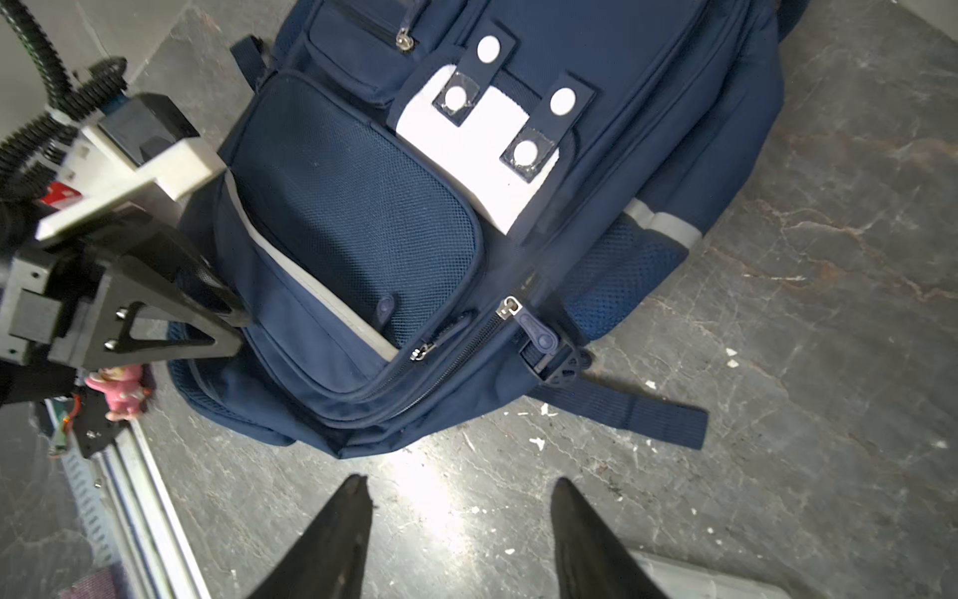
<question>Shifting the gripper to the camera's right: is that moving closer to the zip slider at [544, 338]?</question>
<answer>yes</answer>
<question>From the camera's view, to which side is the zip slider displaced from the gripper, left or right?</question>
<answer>right</answer>
